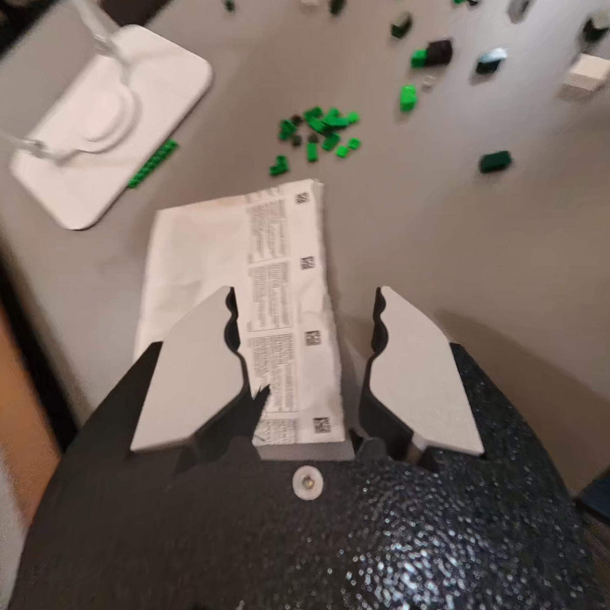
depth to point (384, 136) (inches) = 8.3
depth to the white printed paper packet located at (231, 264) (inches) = 8.3
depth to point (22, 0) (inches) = 70.8
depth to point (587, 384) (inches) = 6.0
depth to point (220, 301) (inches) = 4.3
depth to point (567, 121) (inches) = 7.1
